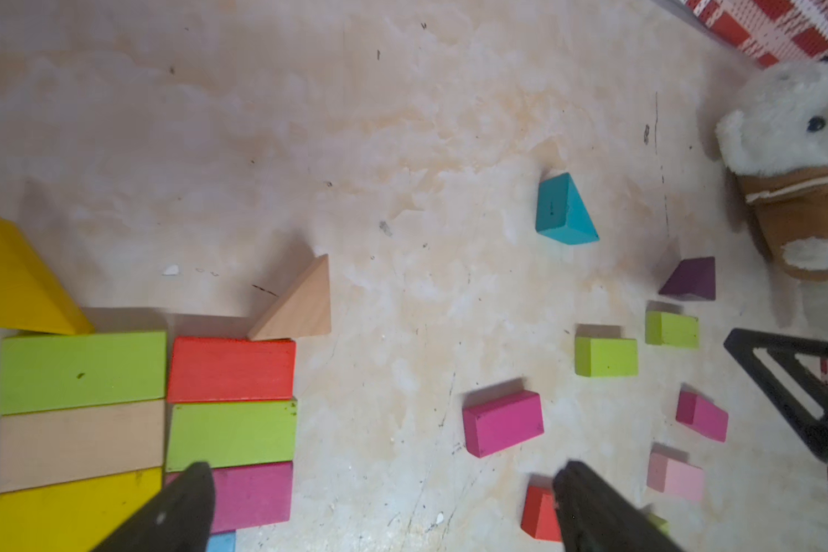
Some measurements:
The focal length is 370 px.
the wood wedge at column 300, row 305 offset from the jaw tips along pointing direction:
4.0 inches
tool tip to the yellow wedge at column 1, row 284:
6.5 inches
the wood wedge at column 300, row 305 L-R distance from jaws:
Left: 1.7 inches
